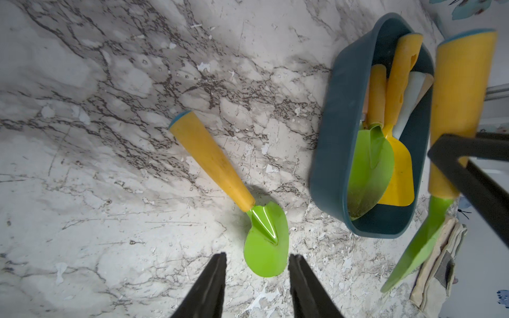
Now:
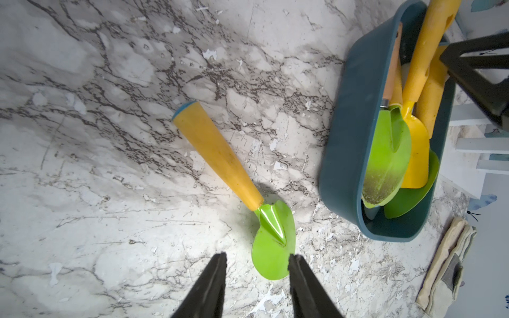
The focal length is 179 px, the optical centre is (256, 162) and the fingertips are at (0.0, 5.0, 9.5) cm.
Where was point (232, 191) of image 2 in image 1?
[225, 193]
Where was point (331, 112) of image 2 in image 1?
[319, 117]
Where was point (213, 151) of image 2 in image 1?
[207, 157]
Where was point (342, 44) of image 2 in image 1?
[328, 53]
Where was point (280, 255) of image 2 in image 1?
[273, 254]
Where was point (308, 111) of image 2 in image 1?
[298, 116]
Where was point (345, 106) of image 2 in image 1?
[332, 112]
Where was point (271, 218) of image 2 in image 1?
[263, 218]
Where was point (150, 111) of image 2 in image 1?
[149, 121]
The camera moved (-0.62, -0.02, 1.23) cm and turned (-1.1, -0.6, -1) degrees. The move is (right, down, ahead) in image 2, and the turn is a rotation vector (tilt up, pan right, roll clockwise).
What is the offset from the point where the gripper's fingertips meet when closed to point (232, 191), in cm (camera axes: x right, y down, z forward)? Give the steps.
In image 1: (225, 193)
Lens distortion: small
With the camera's turn undone = (225, 193) rotated by (1.1, 0.6, 1) degrees = (227, 189)
Disparity in x = 227 - 232 = -5 px, too small to triangulate
Depth: about 18.1 cm
Right of the camera: about -2.5 cm
Down from the camera: about 2.8 cm
From the fingertips = (right, down, depth) - fingertips = (-2.5, 2.8, 18.1) - (0.0, 5.0, 9.5) = (-2.5, -2.2, 8.6) cm
Between the fingers? no
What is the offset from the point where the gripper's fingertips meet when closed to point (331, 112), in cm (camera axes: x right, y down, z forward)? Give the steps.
In image 1: (319, 117)
Lens distortion: small
With the camera's turn undone = (319, 117) rotated by (1.1, 0.6, 1) degrees = (322, 114)
Disparity in x = 322 - 331 = -9 px, too small to triangulate
Depth: about 23.4 cm
Right of the camera: about 9.8 cm
Down from the camera: about -6.1 cm
From the fingertips = (right, down, depth) - fingertips = (9.8, -6.1, 23.4) - (0.0, 5.0, 9.5) = (9.8, -11.1, 13.9) cm
Between the fingers? no
